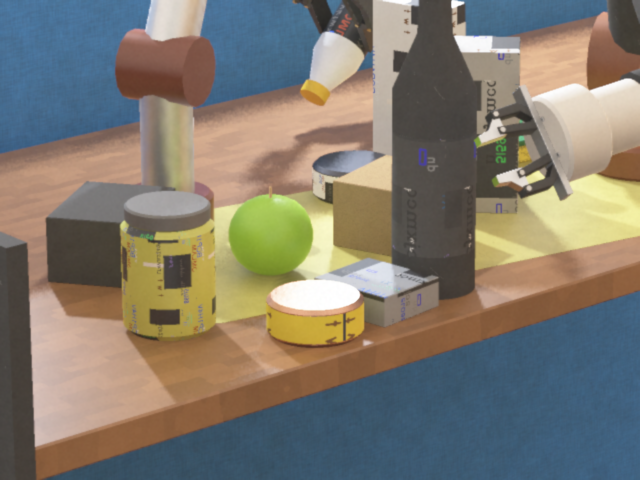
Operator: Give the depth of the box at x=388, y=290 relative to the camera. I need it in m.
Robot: 2.63 meters
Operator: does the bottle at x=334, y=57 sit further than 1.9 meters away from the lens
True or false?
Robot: True
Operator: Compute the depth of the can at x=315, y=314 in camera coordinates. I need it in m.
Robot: 2.56 meters
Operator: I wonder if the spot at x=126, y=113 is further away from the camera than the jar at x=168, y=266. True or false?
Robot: True
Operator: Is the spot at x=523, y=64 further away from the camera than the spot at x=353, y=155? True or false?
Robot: True
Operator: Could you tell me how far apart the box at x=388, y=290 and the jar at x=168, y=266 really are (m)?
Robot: 0.20 meters
